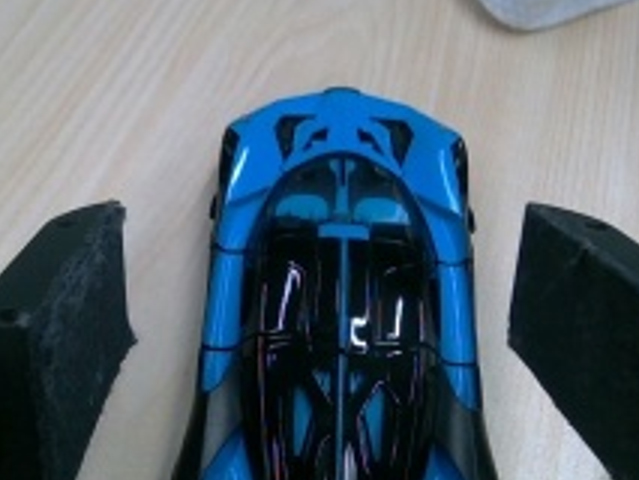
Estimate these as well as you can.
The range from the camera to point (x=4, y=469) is 7.0 cm.
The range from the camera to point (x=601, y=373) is 8.4 cm.
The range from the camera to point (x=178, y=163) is 20.2 cm.
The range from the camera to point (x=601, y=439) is 8.4 cm.
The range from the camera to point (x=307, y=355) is 14.1 cm.
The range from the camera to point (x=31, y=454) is 7.0 cm.
